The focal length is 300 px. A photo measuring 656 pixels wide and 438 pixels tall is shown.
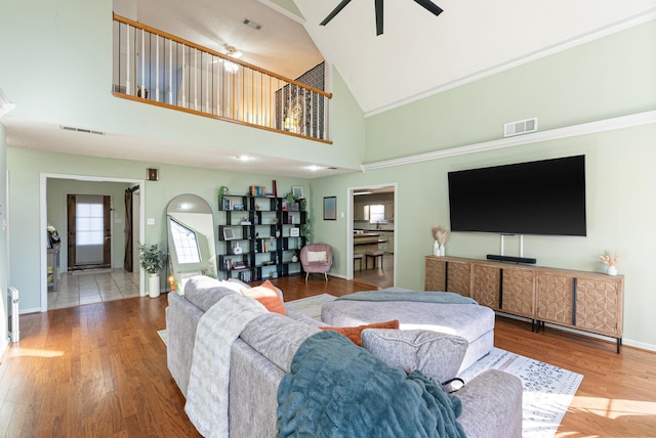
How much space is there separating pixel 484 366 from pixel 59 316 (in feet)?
17.4

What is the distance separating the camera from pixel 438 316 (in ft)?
9.00

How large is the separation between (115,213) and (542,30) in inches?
369

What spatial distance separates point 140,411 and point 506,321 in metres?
4.14

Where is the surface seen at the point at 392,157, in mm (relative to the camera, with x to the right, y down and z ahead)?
(1207, -1169, 5613)

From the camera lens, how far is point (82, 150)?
4371 millimetres

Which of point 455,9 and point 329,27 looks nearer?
point 455,9

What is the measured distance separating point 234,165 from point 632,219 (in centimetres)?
565

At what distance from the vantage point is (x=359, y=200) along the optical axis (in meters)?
11.9

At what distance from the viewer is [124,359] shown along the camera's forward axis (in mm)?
2877

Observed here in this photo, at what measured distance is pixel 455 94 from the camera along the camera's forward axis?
4652 mm

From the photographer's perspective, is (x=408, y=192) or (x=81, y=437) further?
(x=408, y=192)

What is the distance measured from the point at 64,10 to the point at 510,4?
4.98 meters

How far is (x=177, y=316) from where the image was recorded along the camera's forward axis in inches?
92.4

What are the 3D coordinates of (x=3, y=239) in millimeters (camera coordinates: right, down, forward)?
(-3315, 215, 3043)

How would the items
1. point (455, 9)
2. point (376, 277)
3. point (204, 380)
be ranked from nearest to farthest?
point (204, 380), point (455, 9), point (376, 277)

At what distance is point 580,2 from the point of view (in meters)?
3.27

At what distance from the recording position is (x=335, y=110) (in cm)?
572

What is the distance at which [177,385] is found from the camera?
2.41m

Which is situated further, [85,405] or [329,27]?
[329,27]

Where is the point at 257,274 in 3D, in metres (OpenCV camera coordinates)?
(-1.53, 1.22, 6.49)

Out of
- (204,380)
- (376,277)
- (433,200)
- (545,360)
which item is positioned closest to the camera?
(204,380)

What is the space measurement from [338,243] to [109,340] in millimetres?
4320
